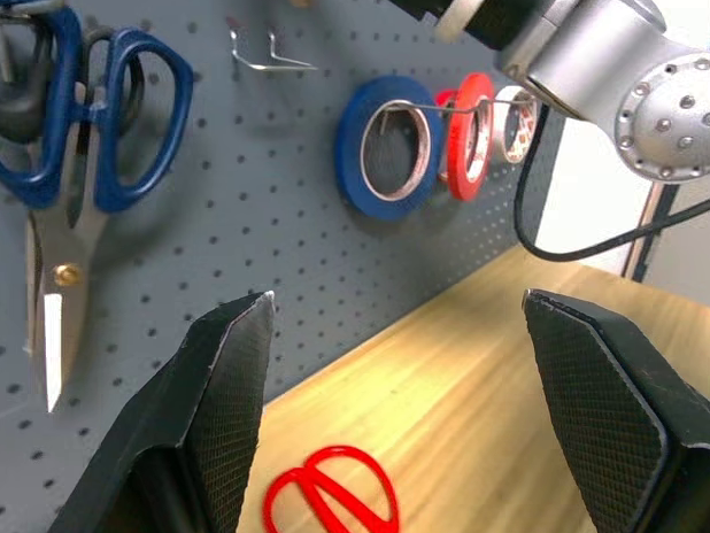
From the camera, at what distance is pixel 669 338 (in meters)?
0.501

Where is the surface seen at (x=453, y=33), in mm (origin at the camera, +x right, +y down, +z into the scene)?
(46, -110, 212)

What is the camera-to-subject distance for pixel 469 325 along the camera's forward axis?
1.601 feet

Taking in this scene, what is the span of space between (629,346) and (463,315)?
44.2 centimetres

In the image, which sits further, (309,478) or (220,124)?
(309,478)

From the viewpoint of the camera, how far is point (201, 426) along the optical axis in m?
0.066

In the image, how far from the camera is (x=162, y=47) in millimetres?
191

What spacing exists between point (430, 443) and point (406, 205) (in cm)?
19.7

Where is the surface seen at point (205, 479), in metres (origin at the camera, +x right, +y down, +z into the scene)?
(-0.022, 0.031, 0.065)

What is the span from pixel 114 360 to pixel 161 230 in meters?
0.084

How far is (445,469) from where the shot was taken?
1.072 ft

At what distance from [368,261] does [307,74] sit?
0.179 m

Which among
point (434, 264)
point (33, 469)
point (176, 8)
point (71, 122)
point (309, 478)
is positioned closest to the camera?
point (71, 122)

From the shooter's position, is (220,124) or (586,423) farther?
(220,124)

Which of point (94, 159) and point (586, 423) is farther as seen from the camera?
point (94, 159)

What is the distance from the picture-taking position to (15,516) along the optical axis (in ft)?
0.862

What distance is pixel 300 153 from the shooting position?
1.047 ft

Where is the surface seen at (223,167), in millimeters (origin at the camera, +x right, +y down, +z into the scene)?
(-81, -61, 279)

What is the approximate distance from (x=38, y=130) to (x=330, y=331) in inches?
11.21

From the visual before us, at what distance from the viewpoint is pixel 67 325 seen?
20.8 cm

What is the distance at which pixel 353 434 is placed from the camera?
35.4cm

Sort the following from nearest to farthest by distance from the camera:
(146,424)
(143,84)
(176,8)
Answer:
(146,424) < (143,84) < (176,8)

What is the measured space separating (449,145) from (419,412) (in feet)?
0.739
